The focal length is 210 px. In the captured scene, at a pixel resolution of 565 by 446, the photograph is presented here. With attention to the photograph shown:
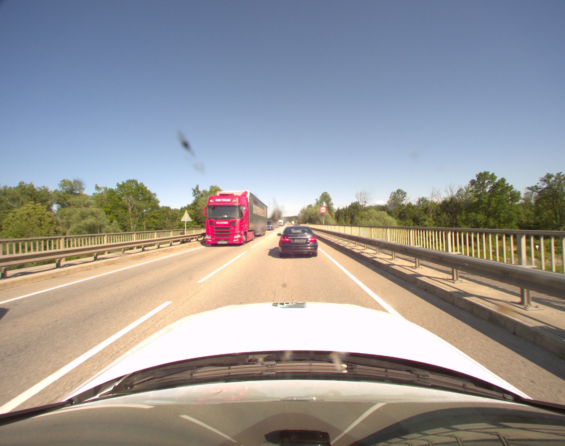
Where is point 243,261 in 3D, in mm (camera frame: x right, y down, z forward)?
(-1703, 1570, 8444)

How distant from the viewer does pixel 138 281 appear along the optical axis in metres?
5.77

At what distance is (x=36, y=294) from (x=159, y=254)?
655 cm

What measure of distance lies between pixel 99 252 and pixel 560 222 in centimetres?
10312

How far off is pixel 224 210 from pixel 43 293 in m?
11.8

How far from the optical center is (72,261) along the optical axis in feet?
27.7

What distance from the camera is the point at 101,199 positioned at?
6891cm

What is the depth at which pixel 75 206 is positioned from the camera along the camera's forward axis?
142ft

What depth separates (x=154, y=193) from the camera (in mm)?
71871

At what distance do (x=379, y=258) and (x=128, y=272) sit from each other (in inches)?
334

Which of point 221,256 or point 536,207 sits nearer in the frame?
point 221,256

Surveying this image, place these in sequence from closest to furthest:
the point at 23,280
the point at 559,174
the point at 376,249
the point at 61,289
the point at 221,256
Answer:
the point at 61,289 → the point at 23,280 → the point at 376,249 → the point at 221,256 → the point at 559,174

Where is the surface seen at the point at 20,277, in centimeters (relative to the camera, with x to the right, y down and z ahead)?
(-737, 152, 585)

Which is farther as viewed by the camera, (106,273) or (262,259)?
(262,259)

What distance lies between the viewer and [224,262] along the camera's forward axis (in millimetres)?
8295

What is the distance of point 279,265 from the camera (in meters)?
7.52

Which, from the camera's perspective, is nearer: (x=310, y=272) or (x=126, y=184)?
(x=310, y=272)

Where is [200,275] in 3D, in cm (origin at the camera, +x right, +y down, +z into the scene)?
(-255, 158, 627)

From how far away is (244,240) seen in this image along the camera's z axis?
49.3 ft

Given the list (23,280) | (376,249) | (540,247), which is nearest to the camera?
(540,247)

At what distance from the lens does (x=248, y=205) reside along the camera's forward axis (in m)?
16.7

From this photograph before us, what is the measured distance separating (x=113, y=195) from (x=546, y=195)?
132245 mm

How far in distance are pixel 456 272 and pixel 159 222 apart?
254 ft
